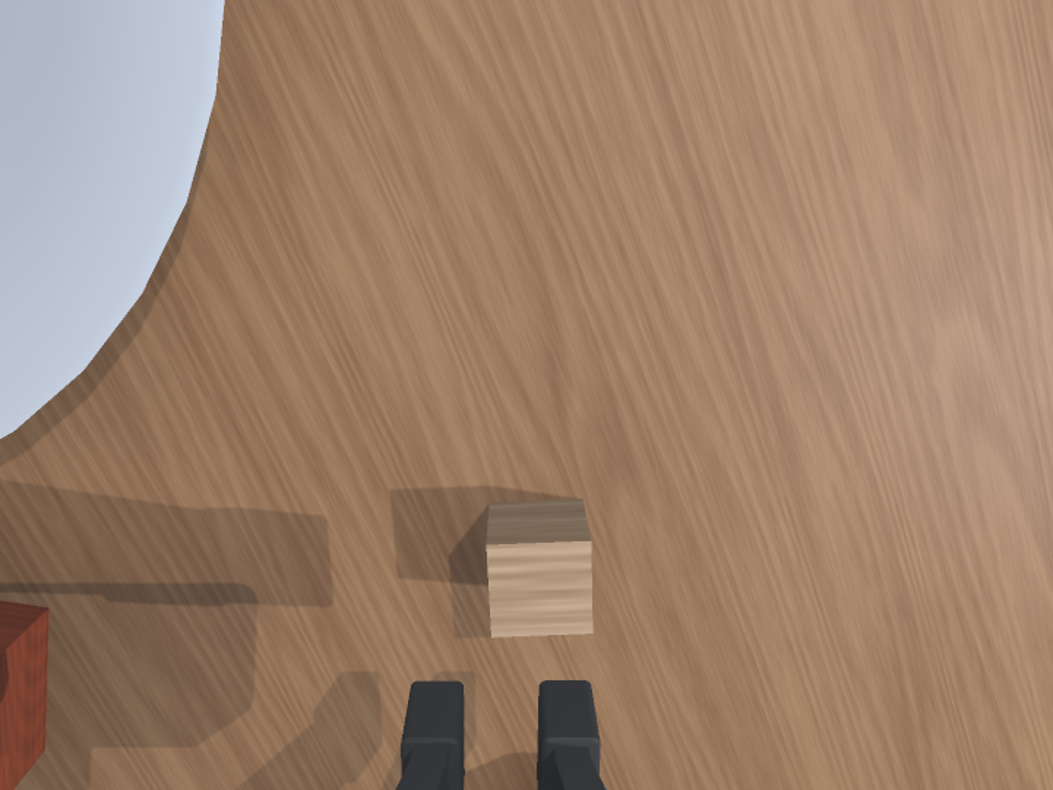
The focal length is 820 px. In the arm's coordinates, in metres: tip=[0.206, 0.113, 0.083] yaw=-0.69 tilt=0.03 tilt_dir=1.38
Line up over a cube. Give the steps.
Cube: pixel (538, 568)
Spot straight below the gripper: (503, 634)
Offset right in the picture ≈ 0.008 m
Offset up in the picture ≈ 0.017 m
Picture right, in the arm's axes = (cos(yaw), sin(yaw)) = (cos(-0.69), sin(-0.69)) = (0.771, -0.637)
Picture up, in the arm's axes = (-sin(yaw), cos(yaw)) = (0.637, 0.771)
Move = offset right × picture right + offset up × picture up = 0.008 × (0.771, -0.637) + 0.017 × (0.637, 0.771) = (0.017, 0.008) m
Target = tip + move = (0.206, 0.113) + (0.017, 0.008) = (0.223, 0.121) m
Length of the move = √(0.017² + 0.008²) = 0.019 m
Lined up before moving (within 0.02 m)? 0.019 < 0.02, so yes
